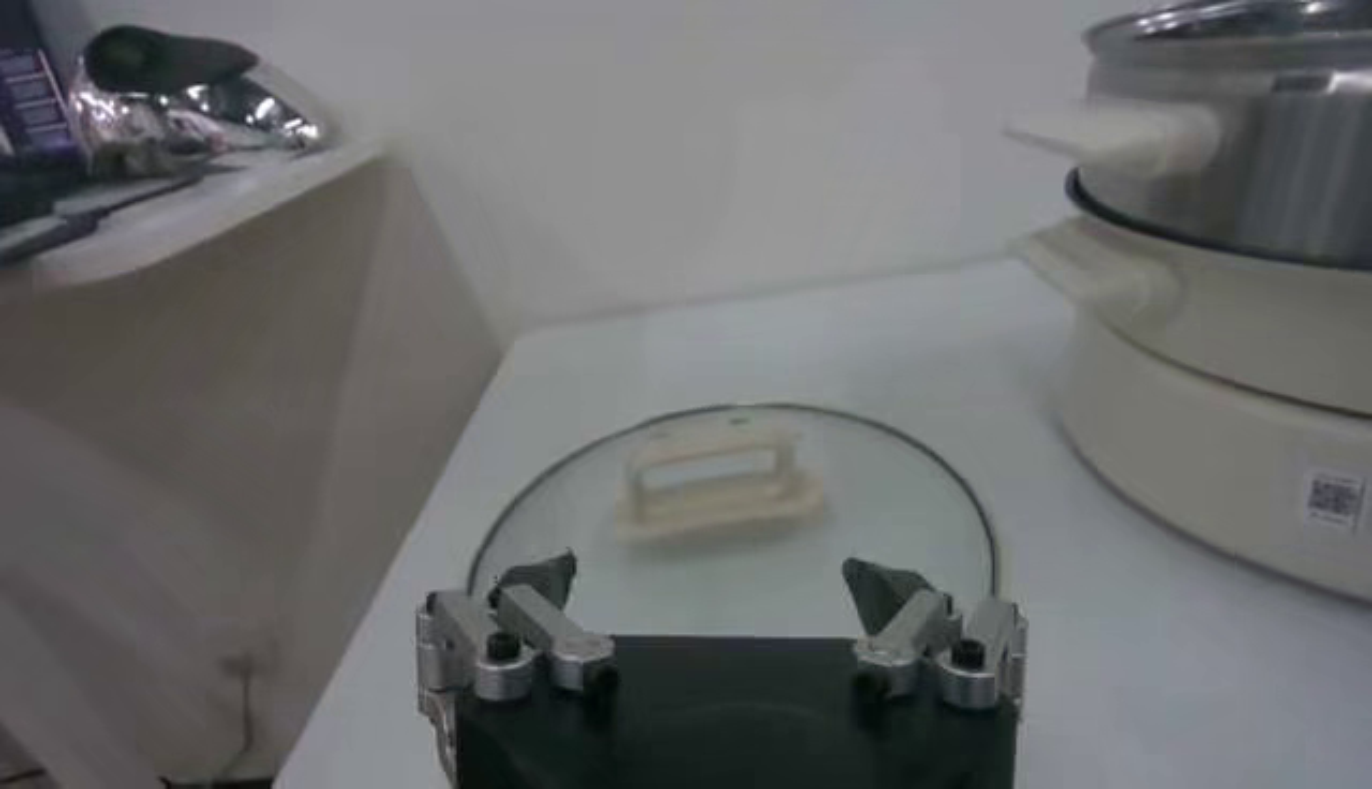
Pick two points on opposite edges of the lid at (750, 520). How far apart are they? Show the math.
True span ≈ 28.3 cm
Opposite edges: (498, 520), (987, 520)
Apparent span = 987 - 498 = 489 px
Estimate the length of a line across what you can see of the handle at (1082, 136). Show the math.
True span ≈ 8.0 cm
Opposite edges: (1008, 133), (1218, 142)
Apparent span = √((1218 - 1008)² + (142 - 133)²) = 210 px
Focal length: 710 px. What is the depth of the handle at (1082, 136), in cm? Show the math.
Depth = focal length · true span / apparent span = 710 · 8.0 / 210 = 27.0 cm
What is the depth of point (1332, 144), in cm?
22.9
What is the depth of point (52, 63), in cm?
59.2
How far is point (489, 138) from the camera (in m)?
0.634
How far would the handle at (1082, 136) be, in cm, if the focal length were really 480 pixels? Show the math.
Depth = focal length · true span / apparent span = 480 · 8.0 / 210 = 18.3 cm
